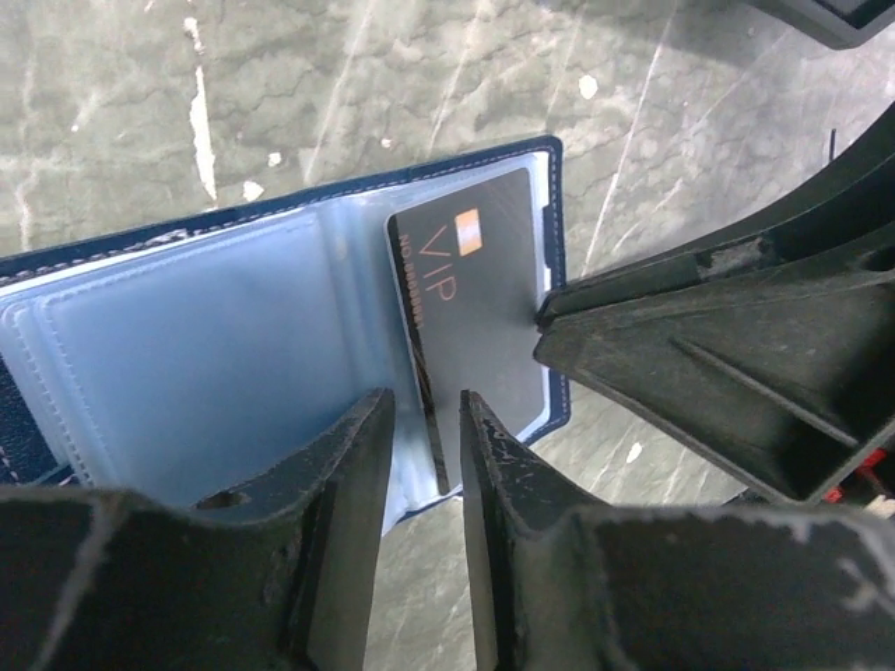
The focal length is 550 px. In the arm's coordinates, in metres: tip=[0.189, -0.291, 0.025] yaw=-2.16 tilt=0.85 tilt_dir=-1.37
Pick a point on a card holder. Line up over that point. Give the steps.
Card holder: at (175, 364)
Spot straight below the gripper: (434, 399)
Error right in the image ≈ -0.064 m
Error up in the image ≈ 0.023 m
Image right, in the arm's axes = (cos(yaw), sin(yaw)) = (cos(-2.16), sin(-2.16)) = (-0.556, -0.831)
Image up, in the arm's axes = (-sin(yaw), cos(yaw)) = (0.831, -0.556)
Move = error right × image right + error up × image up = -0.064 × (-0.556, -0.831) + 0.023 × (0.831, -0.556) = (0.055, 0.040) m
Goal = tip + move = (0.189, -0.291) + (0.055, 0.040) = (0.244, -0.251) m
Distance to move = √(0.055² + 0.040²) = 0.068 m
Lined up before the move (within 0.02 m)? 0.068 ≥ 0.02, so no
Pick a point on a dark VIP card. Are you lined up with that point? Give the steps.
Dark VIP card: at (462, 245)
Spot straight below the gripper: (434, 399)
Error right in the image ≈ 0.010 m
Error up in the image ≈ 0.042 m
Image right, in the arm's axes = (cos(yaw), sin(yaw)) = (cos(-2.16), sin(-2.16)) = (-0.556, -0.831)
Image up, in the arm's axes = (-sin(yaw), cos(yaw)) = (0.831, -0.556)
Move = error right × image right + error up × image up = 0.010 × (-0.556, -0.831) + 0.042 × (0.831, -0.556) = (0.029, -0.032) m
Goal = tip + move = (0.189, -0.291) + (0.029, -0.032) = (0.218, -0.323) m
Distance to move = √(0.029² + (-0.032)²) = 0.043 m
Lined up (within 0.02 m)? 0.043 ≥ 0.02, so no
